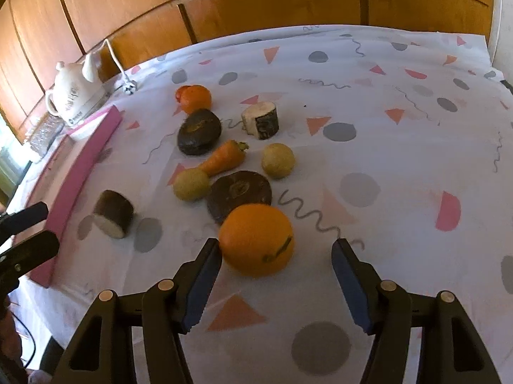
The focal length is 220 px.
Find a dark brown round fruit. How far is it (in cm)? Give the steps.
Position in the image: (240, 187)
Edge pixels: (207, 205), (268, 182)
Span in pixels = √((268 - 207)² + (205 - 182)²) = 65 px
Physical span ≈ 4.4 cm
Distance = focal length · physical span / span in pixels = 220 · 4.4 / 65 = 14.9 cm
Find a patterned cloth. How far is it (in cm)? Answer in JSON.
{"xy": [421, 162], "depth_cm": 15.1}
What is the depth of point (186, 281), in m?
0.07
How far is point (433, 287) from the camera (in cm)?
9.3
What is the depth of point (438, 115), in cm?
18.4
